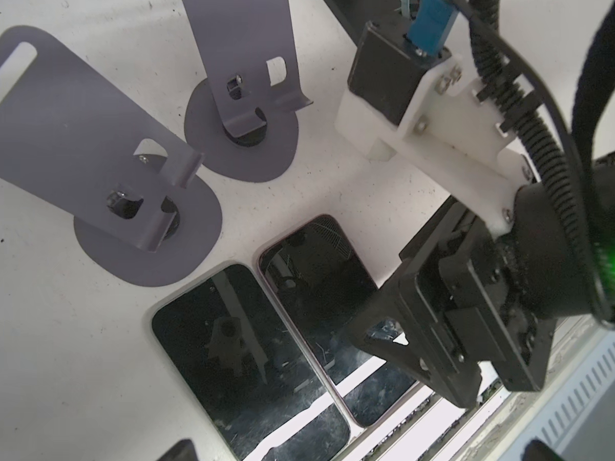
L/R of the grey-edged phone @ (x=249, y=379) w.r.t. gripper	left
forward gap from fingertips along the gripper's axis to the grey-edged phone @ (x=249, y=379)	0.114 m
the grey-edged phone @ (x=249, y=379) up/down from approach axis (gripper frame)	0.092 m down
